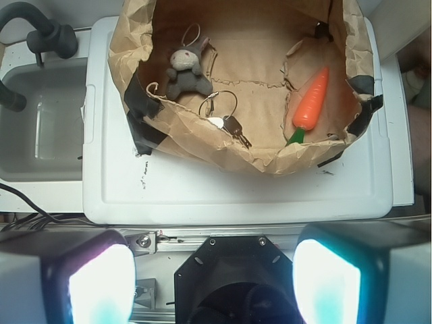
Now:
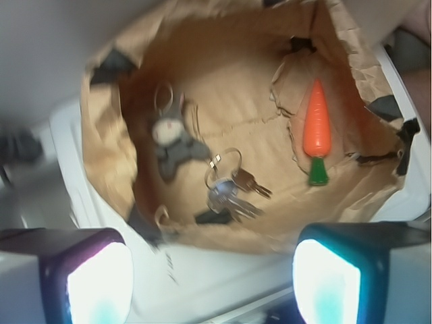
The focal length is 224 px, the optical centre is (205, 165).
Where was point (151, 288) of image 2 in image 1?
[123, 186]
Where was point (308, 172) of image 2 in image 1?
[288, 139]
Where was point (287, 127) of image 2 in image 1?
[286, 98]
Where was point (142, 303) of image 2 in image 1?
[110, 195]
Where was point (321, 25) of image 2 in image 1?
[336, 10]
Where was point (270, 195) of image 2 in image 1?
[249, 147]
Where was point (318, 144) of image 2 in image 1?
[305, 116]
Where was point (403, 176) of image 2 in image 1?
[353, 134]
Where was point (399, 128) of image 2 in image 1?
[364, 99]
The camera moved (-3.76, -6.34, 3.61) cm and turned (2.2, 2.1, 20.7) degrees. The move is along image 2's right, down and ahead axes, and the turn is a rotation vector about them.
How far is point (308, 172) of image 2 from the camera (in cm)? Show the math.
In image 1: (288, 139)
Lens distortion: small
Without the rotation = (288, 139) rotated by (-2.2, -2.1, -20.7) degrees = (266, 122)
Parallax in y = 122 - 172 = -50 px
Pixels from centre = 122 - 165 = -43 px
Depth = (focal length * move down - pixels from centre * move ahead) / parallax = (224 * (-6.34) - (-43) * 3.61) / (-50) = (-1420.16 - (-155.23)) / (-50) = -1264.93 / (-50) = 25.3 cm
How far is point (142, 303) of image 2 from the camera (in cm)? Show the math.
In image 1: (110, 195)
Lens distortion: too large to triangulate
Depth ≈ 24.3 cm
